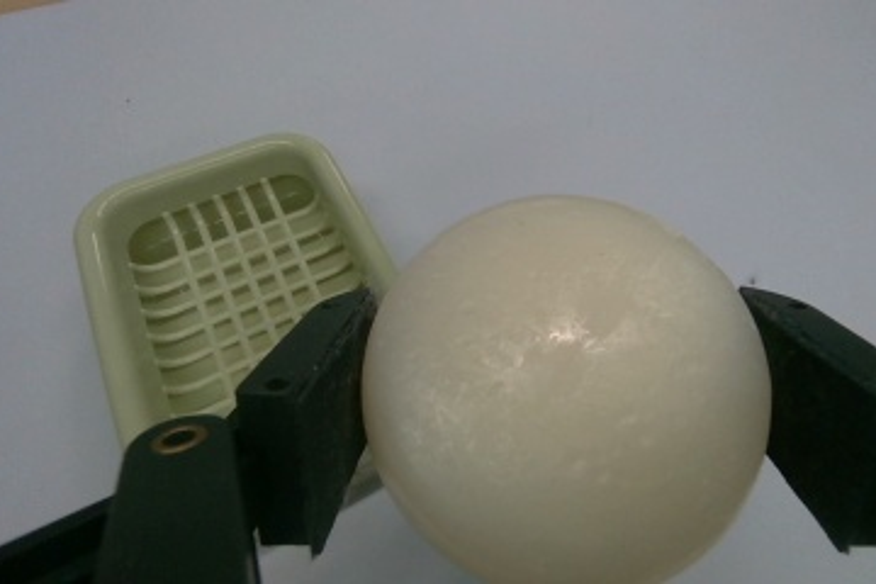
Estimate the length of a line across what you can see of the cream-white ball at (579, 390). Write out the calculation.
Real span ≈ 6.1 cm
Edges: (363, 390), (767, 390)
Span in the image = 767 - 363 = 404 px
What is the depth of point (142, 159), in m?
0.225
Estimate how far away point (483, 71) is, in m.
0.267
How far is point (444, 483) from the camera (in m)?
0.071
